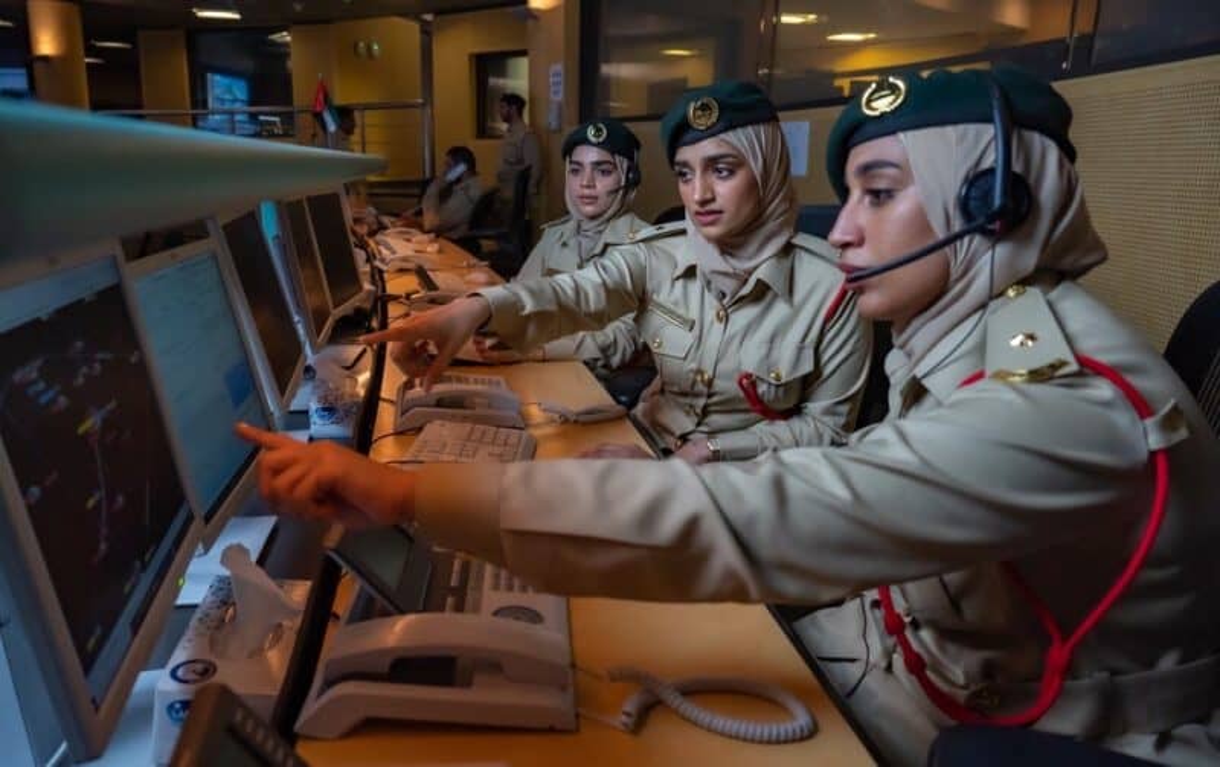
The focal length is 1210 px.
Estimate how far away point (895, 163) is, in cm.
122.3
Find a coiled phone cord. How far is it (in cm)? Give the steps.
Position in the image: (711, 717)
Endpoints: (610, 680), (816, 723)
Apparent size = √((816 - 610)² + (723 - 680)²) = 210 px
Actual size ≈ 19.4 cm
Depth = focal length × actual size / apparent size = 1210 × 19.4 / 210 = 111.8 cm
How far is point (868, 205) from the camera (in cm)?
125.8
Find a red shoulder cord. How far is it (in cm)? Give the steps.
Position in the image: (1037, 606)
Endpoints: (955, 718), (1150, 407)
Apparent size = √((1150 - 955)² + (718 - 407)²) = 367 px
Actual size ≈ 34.1 cm
Depth = focal length × actual size / apparent size = 1210 × 34.1 / 367 = 112.4 cm
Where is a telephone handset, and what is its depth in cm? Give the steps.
Position in the image: (458, 403)
Endpoints: (397, 403), (520, 401)
Apparent size = √((520 - 397)² + (403 - 401)²) = 123 px
Actual size ≈ 19.7 cm
Depth = focal length × actual size / apparent size = 1210 × 19.7 / 123 = 193.8 cm
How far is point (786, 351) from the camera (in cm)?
204.4
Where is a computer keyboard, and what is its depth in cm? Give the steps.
Position in the image: (470, 444)
Endpoints: (412, 444), (536, 446)
Apparent size = √((536 - 412)² + (446 - 444)²) = 124 px
Actual size ≈ 17.8 cm
Depth = focal length × actual size / apparent size = 1210 × 17.8 / 124 = 173.7 cm
